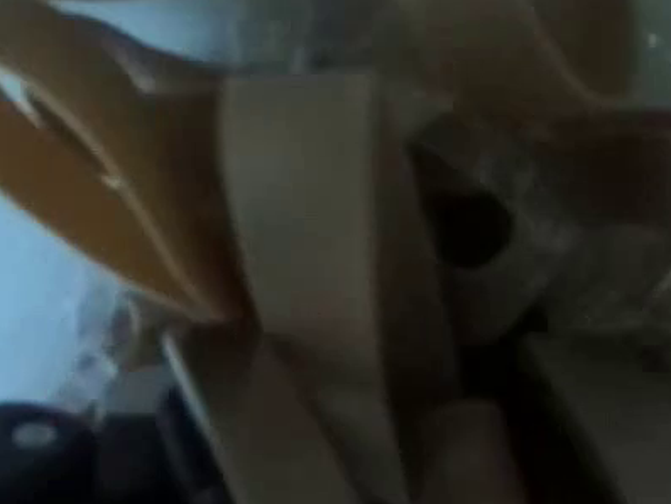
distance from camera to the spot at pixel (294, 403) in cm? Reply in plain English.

Roughly 11.5 cm.

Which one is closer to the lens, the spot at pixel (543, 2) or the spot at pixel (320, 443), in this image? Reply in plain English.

That would be the spot at pixel (320, 443).

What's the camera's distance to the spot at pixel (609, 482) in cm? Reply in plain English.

11.2 cm.

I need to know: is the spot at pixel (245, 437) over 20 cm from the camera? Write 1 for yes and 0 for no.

0

